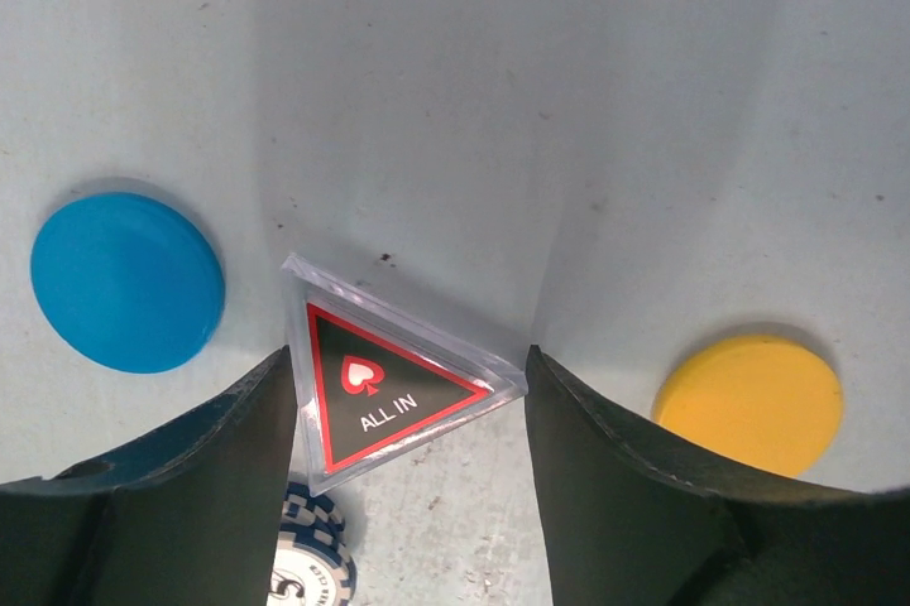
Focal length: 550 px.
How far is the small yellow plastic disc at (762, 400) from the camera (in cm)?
15.9
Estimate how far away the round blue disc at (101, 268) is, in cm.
13.8
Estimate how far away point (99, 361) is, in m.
0.152
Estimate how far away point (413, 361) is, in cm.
14.2
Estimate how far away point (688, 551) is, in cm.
6.1
